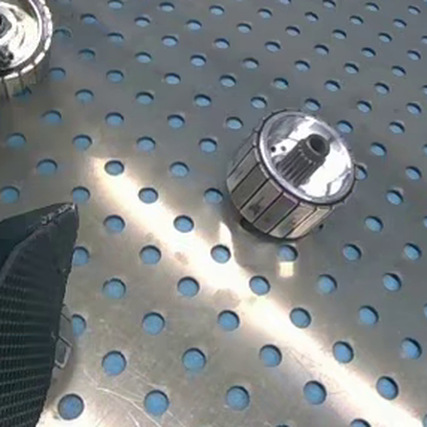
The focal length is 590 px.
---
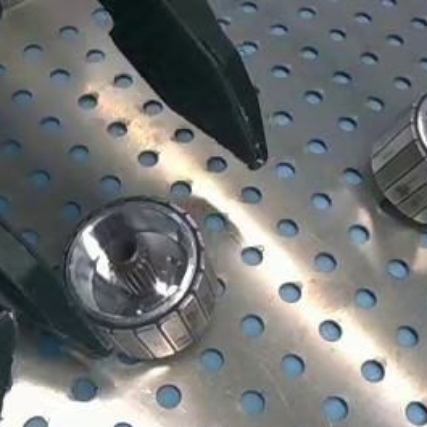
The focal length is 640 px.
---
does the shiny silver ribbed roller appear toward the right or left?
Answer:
Left
